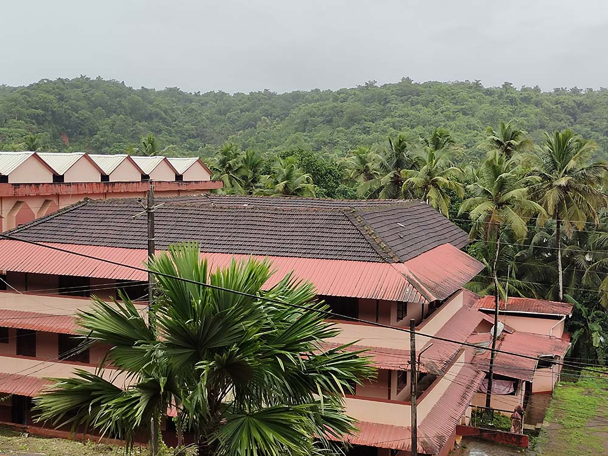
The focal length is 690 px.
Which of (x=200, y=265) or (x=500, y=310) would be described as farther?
(x=500, y=310)

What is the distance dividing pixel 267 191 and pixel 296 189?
190cm

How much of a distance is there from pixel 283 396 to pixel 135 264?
1236cm

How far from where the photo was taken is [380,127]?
79.1 metres

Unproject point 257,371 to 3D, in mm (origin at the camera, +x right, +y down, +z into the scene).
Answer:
(-679, 2089, 10000)

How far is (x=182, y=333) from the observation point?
10062 millimetres

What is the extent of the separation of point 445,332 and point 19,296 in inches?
574

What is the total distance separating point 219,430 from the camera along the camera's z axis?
9.84 meters

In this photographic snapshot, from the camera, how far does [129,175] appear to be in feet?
126

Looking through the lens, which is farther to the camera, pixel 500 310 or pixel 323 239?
pixel 500 310

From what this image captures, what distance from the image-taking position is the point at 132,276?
69.0 ft

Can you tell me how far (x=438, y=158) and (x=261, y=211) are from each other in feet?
62.9

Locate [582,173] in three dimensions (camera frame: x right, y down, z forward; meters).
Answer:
(15.06, -2.94, 37.03)

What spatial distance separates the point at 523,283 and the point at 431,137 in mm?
11900

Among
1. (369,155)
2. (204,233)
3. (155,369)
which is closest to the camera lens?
(155,369)

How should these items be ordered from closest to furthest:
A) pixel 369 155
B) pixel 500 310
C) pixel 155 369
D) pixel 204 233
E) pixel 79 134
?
pixel 155 369
pixel 204 233
pixel 500 310
pixel 369 155
pixel 79 134

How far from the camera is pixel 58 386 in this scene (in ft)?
33.5

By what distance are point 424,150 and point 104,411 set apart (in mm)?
33931

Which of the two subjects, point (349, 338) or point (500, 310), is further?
point (500, 310)

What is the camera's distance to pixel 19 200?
29.3 meters

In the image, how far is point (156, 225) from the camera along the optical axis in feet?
77.9

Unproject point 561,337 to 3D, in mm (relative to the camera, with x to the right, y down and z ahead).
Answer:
(14053, 5990, 37406)

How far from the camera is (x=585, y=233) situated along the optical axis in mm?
40844
